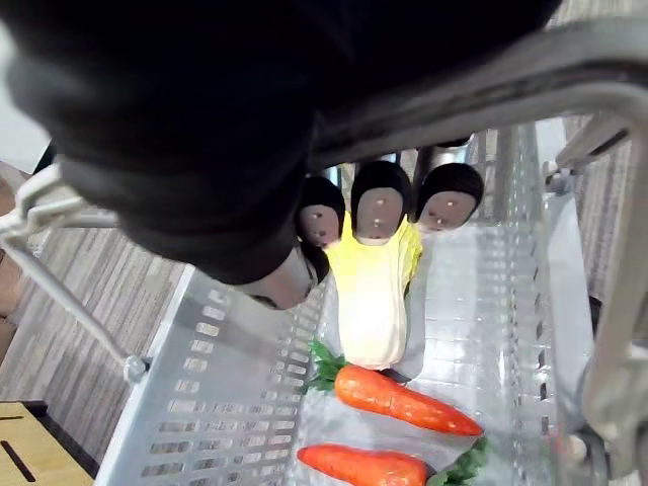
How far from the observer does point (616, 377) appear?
0.320ft

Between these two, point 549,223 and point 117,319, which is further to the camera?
point 117,319

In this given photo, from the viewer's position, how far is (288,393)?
0.317m

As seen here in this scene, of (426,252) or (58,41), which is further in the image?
(426,252)

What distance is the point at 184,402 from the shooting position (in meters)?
0.212

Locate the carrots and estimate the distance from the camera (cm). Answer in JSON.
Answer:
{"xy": [405, 401], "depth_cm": 29.5}

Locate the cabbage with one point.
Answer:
(372, 294)

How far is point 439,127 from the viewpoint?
0.056m

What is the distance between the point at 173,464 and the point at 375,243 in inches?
8.34

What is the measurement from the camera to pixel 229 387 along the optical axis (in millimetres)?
247

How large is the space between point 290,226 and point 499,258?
30.6 centimetres

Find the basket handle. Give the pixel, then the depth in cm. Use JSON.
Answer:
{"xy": [477, 86], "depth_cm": 5.0}

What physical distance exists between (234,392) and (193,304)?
8.6cm

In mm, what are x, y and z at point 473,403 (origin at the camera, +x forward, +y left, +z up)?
(288, -148, -142)

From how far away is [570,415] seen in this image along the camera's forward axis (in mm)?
129

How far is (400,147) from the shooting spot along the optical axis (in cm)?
6.2

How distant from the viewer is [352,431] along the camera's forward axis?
0.313 meters

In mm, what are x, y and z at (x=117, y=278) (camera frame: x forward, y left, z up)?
(1021, 660, -85)

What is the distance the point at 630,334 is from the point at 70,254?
1.506 meters

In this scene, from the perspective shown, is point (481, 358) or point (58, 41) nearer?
point (58, 41)
